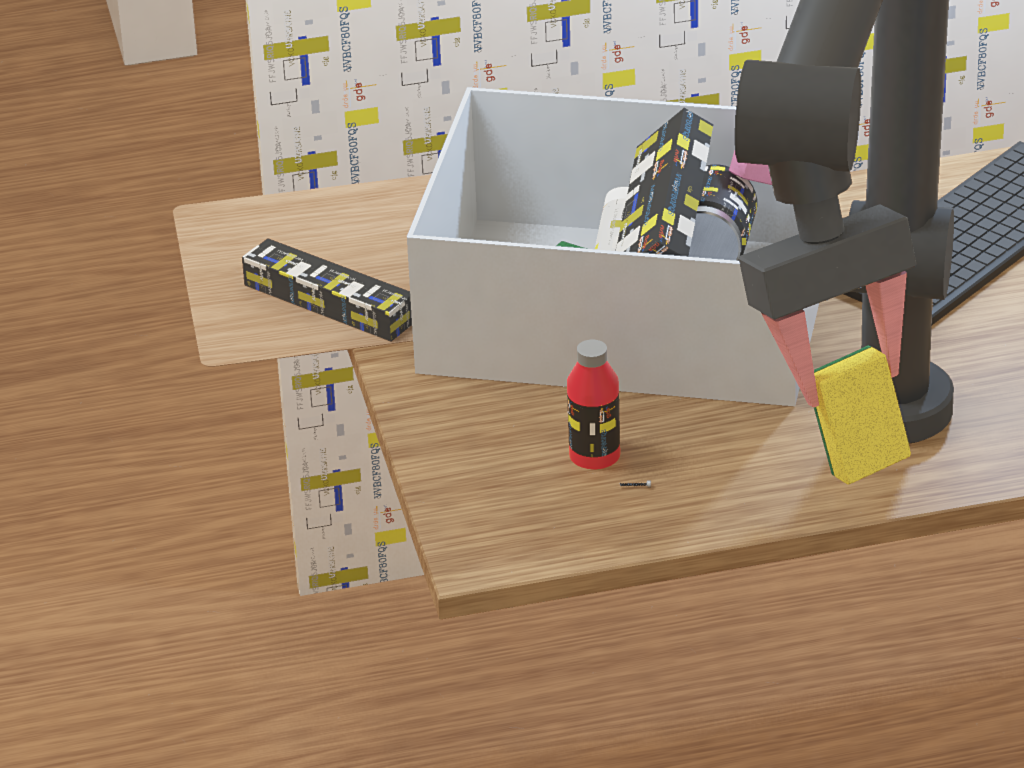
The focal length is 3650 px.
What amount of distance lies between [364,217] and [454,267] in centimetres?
36.0

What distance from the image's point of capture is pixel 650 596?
470.6 centimetres

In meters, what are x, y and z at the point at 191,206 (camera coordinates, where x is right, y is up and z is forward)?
(-0.360, 0.199, 4.101)

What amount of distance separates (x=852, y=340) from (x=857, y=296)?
7.3 cm

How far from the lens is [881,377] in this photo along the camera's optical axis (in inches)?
129.50

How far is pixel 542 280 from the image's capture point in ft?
12.205

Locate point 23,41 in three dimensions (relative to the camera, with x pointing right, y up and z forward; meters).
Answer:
(-0.794, 0.556, 5.934)

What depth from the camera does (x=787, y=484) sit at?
11.952 feet

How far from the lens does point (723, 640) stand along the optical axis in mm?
4628

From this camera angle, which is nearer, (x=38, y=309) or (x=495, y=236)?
(x=495, y=236)

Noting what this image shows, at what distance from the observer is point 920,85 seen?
138.34 inches

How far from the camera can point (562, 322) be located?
3746 mm

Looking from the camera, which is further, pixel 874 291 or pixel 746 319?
pixel 746 319

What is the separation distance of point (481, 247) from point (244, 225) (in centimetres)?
44.5

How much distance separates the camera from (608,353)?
3757mm

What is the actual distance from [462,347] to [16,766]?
1021mm
